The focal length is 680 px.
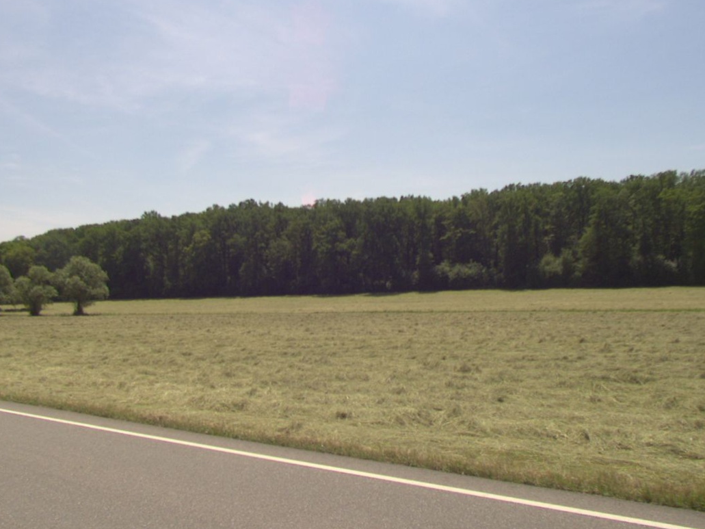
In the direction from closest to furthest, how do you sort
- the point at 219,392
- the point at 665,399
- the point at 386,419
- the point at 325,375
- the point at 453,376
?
the point at 386,419 → the point at 665,399 → the point at 219,392 → the point at 453,376 → the point at 325,375

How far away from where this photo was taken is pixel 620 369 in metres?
23.9

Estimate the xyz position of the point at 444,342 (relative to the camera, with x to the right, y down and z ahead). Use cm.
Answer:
(547, 462, 4149)

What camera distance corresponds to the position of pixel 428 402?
55.6 feet

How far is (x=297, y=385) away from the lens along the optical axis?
69.8 ft

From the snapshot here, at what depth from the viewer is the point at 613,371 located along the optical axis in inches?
938

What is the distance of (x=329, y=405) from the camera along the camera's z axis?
17833mm

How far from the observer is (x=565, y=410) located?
16.1 meters

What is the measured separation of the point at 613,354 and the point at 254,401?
59.6 feet

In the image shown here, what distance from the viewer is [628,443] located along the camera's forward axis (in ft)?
38.7

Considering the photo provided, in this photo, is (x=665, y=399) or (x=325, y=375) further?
(x=325, y=375)

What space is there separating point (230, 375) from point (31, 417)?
1465cm

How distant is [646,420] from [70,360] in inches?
1188

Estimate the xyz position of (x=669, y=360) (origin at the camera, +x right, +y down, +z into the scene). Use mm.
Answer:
(11741, 3523, 26211)

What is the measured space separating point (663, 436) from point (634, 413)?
3587mm

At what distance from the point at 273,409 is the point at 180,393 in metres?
4.95

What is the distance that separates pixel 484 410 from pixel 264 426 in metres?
5.17

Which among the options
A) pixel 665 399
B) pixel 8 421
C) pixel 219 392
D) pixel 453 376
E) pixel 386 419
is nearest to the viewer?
pixel 8 421

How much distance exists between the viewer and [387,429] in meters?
14.3

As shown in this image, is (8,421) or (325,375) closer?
(8,421)

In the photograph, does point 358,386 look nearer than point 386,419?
No

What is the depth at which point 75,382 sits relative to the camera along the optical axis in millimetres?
24627

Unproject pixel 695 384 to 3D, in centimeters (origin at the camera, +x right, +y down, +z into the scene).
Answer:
(978, 336, 2020)
